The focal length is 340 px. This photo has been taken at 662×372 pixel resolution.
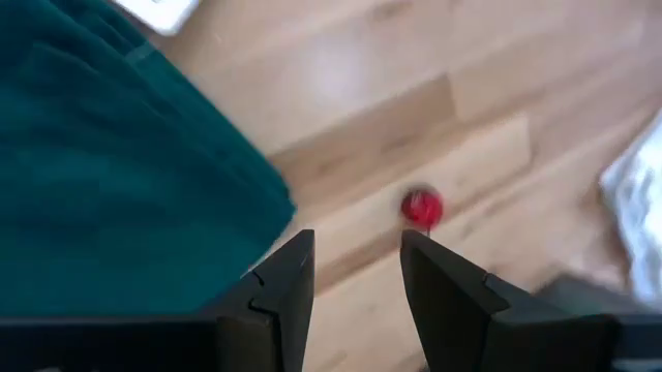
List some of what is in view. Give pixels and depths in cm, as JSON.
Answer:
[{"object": "green cloth", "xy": [114, 177], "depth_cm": 13.0}]

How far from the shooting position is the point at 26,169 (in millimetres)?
118

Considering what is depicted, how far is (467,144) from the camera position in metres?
0.201

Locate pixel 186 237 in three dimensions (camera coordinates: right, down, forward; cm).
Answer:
(-6.5, 2.1, 14.9)

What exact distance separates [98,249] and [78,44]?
0.080m

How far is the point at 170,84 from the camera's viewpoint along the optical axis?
0.417 feet

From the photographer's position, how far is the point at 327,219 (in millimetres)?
183

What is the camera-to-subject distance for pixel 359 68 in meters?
0.164

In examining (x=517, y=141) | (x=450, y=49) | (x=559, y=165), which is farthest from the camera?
(x=559, y=165)

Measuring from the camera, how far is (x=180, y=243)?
5.87 inches

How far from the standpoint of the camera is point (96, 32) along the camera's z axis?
4.35 inches

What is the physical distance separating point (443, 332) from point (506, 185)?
0.177 m

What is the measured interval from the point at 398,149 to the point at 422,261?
10.8 centimetres

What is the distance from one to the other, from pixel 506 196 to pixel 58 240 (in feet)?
0.807

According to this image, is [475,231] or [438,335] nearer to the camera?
[438,335]

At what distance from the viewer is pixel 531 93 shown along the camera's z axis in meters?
0.207

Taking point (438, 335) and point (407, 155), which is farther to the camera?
point (407, 155)

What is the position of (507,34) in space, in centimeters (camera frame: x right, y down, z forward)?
(9.9, -8.8, 18.8)
